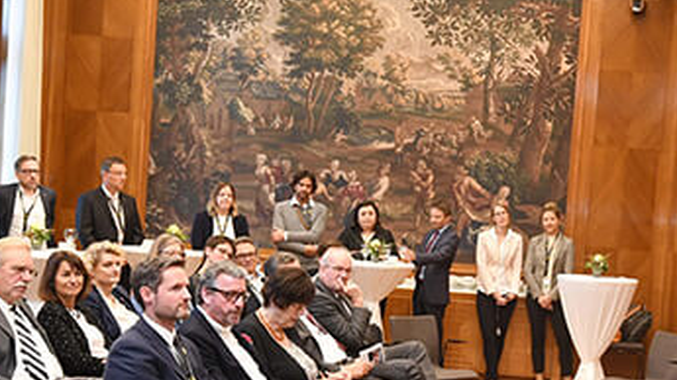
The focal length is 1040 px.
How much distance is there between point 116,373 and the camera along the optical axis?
14.2 feet

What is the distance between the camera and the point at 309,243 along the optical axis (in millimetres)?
10398

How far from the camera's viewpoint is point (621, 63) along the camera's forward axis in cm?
1191

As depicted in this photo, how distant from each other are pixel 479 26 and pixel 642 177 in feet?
8.43

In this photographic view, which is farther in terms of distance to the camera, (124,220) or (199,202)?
(199,202)

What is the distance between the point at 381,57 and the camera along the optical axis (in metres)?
12.2

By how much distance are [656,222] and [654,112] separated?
4.18 feet

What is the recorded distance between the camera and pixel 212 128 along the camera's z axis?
483 inches

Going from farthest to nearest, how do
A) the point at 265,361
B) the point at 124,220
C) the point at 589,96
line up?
1. the point at 589,96
2. the point at 124,220
3. the point at 265,361

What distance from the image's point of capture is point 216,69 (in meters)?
12.3

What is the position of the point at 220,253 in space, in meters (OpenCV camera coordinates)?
(-0.82, 0.45, 7.36)

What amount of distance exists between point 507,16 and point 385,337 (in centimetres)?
467

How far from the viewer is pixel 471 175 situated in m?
12.0

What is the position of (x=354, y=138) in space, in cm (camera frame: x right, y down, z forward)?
(19, -60, 1219)

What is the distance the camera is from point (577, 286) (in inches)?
379

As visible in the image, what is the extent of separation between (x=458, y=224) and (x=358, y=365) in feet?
21.1

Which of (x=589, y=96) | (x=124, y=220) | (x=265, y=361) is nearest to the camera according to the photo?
(x=265, y=361)

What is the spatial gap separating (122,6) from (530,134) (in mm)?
4922

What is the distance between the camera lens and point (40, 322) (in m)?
5.55

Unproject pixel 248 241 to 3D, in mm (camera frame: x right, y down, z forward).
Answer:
(-732, 432, 8607)

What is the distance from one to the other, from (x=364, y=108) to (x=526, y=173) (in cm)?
203

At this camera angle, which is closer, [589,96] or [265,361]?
[265,361]
